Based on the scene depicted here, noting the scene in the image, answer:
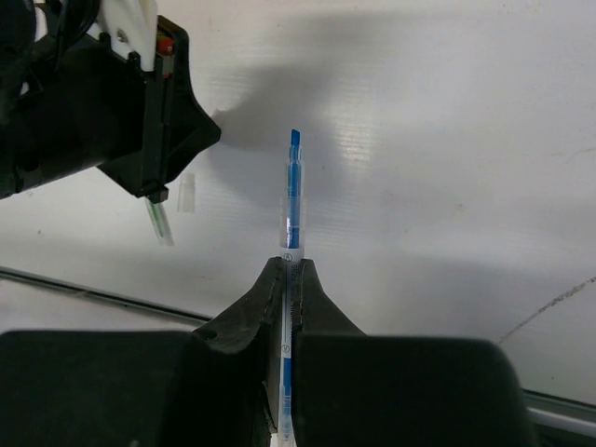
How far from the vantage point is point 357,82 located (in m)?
0.261

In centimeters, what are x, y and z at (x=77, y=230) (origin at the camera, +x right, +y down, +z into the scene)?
(-22.2, 0.9, 35.2)

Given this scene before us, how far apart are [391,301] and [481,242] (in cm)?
7.5

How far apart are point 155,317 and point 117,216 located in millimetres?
99

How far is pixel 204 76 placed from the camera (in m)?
0.296

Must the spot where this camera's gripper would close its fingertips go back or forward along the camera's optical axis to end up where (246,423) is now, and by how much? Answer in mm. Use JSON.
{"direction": "back", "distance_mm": 87}

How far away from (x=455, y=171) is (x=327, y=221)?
0.097 meters

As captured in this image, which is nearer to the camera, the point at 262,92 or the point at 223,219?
the point at 262,92

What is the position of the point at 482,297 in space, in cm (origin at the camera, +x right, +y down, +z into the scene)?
(12.1, 5.3, 25.0)

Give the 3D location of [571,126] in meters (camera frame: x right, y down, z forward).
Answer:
(0.165, -0.059, 0.225)

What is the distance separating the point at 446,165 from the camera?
24.8 centimetres

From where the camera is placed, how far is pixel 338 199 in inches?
10.74

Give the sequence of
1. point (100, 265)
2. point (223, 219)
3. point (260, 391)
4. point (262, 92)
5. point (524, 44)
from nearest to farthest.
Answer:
point (260, 391) → point (524, 44) → point (262, 92) → point (223, 219) → point (100, 265)

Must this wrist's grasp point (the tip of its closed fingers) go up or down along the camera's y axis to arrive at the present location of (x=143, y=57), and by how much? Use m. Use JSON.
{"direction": "up", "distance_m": 0.094}

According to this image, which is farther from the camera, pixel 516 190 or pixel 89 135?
pixel 516 190

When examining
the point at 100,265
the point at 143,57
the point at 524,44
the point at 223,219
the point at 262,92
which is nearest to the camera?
the point at 143,57

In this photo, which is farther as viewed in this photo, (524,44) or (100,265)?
(100,265)

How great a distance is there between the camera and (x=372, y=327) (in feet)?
0.903

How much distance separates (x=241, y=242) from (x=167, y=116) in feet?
0.433

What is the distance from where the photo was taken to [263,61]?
0.918 ft

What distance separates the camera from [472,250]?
0.249m

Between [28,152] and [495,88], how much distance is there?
259mm

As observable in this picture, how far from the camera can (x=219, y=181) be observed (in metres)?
0.301

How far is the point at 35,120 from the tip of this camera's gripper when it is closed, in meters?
0.122

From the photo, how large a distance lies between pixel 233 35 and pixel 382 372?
30.6cm

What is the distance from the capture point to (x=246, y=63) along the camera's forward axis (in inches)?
11.18

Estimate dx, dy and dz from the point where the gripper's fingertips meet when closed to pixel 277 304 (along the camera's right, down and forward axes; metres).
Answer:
(-0.002, 0.003, -0.052)
